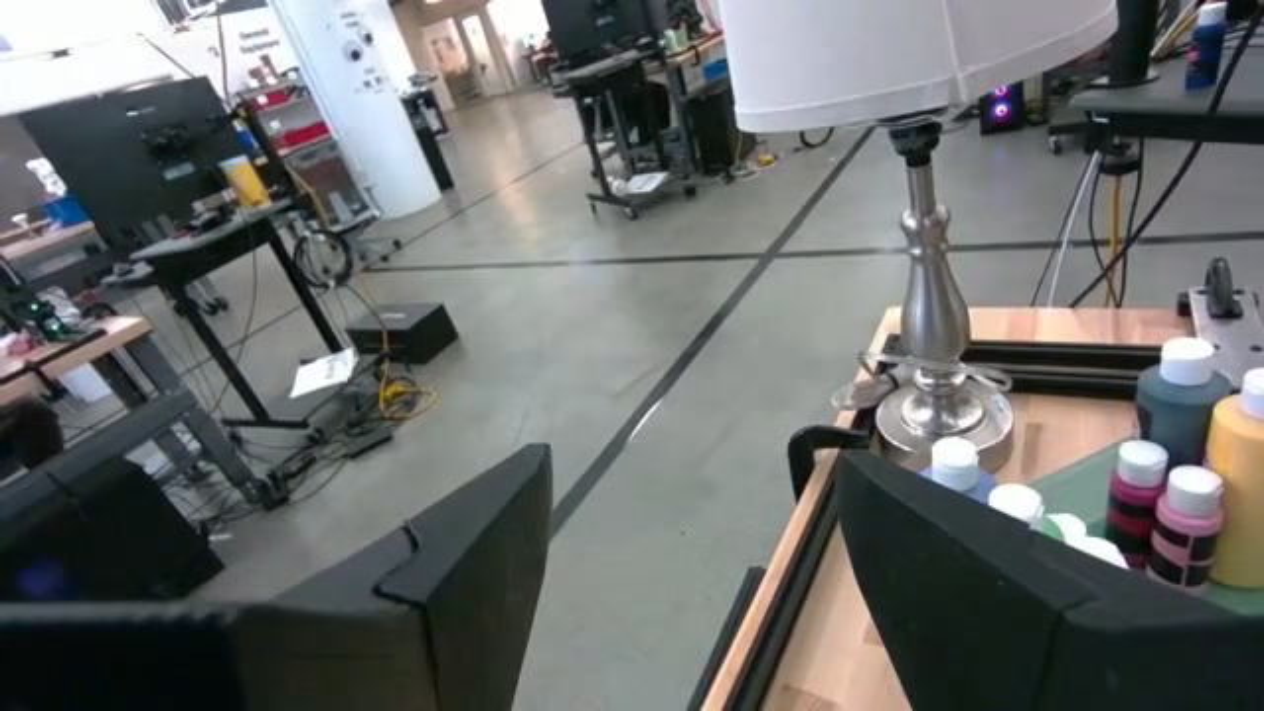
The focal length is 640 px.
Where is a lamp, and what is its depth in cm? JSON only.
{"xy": [840, 62], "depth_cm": 39.4}
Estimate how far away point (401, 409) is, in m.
2.882
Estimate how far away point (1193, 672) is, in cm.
4.5
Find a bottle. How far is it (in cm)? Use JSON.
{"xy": [1182, 388], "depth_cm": 43.0}
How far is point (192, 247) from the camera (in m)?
2.374
